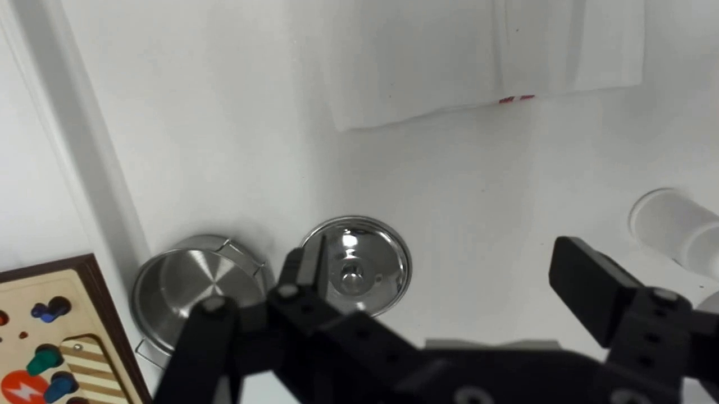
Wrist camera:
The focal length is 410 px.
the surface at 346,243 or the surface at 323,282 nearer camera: surface at 323,282
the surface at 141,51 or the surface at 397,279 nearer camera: surface at 141,51
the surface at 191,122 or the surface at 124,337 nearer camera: surface at 191,122
